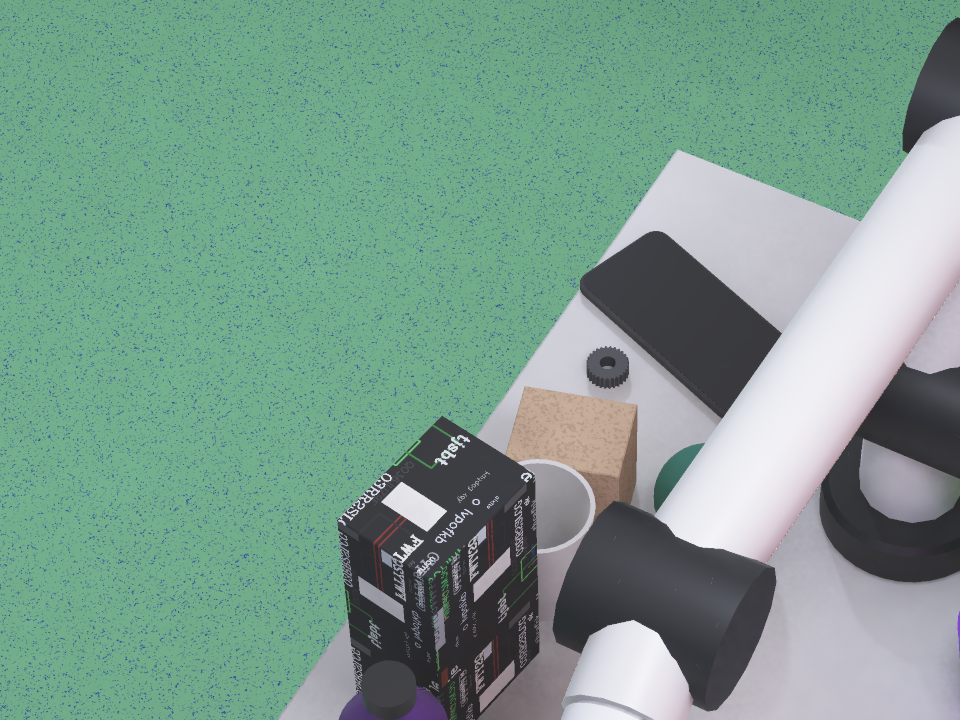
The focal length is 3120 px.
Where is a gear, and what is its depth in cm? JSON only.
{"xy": [607, 375], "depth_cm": 199.9}
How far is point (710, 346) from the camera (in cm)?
201.3
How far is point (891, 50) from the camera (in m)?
3.234
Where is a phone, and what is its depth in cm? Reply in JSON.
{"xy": [682, 317], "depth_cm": 202.9}
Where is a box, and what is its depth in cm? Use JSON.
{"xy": [445, 569], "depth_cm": 170.3}
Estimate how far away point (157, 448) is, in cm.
294.1
